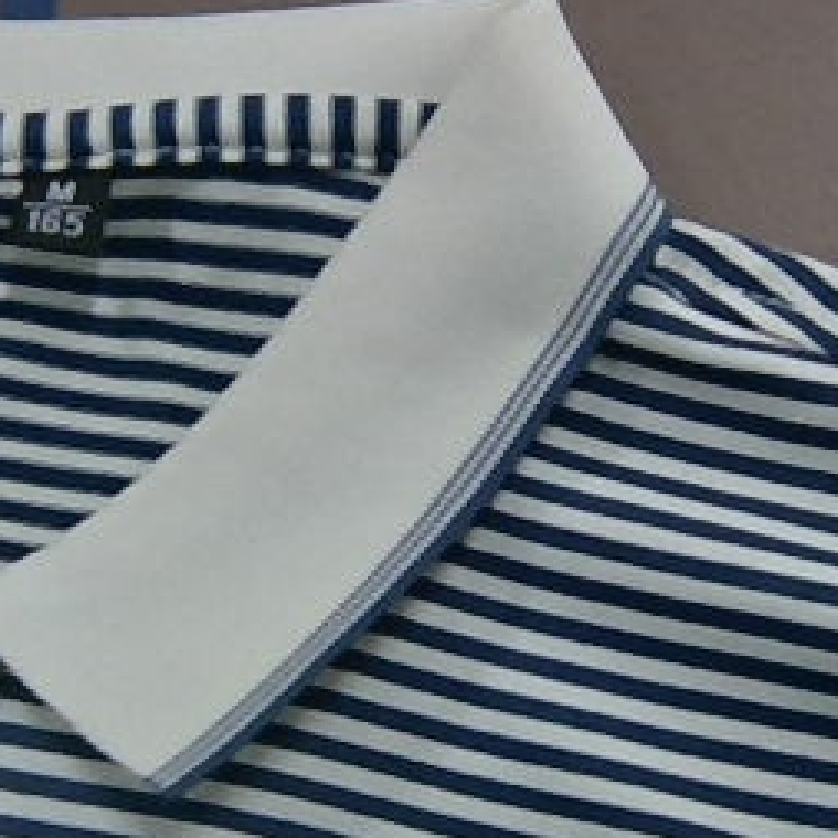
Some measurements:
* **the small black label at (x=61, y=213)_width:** 13mm
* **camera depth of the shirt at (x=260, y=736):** 218mm
